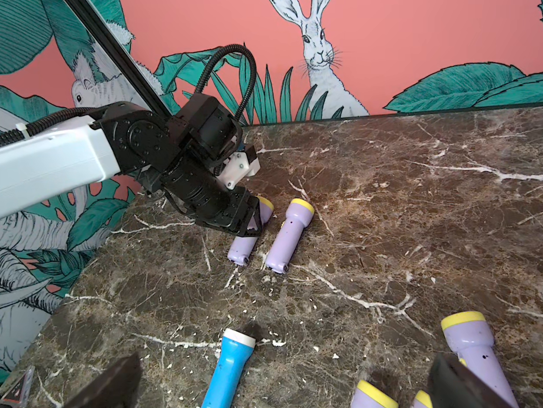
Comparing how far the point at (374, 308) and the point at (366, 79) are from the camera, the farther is the point at (366, 79).
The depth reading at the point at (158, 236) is 67.8 cm.
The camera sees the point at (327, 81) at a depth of 64.1 cm.
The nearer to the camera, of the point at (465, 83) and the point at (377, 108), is the point at (465, 83).
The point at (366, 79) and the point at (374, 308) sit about 43.4 cm from each other.
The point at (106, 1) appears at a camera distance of 70.0 cm.
